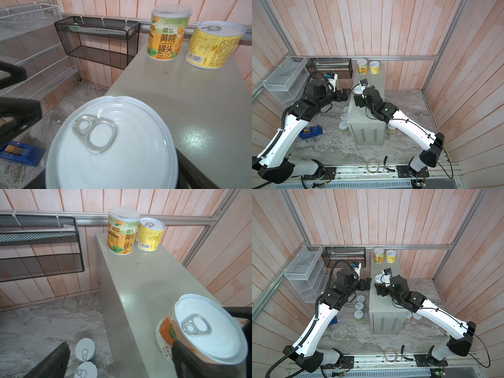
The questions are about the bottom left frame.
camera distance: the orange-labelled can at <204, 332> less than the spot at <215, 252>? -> yes
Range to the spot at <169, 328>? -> 13.0 centimeters
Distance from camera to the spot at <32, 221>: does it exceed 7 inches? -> yes
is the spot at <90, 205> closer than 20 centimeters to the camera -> no
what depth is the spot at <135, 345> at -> 16.0 centimeters
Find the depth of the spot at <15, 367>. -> 35.5 centimeters
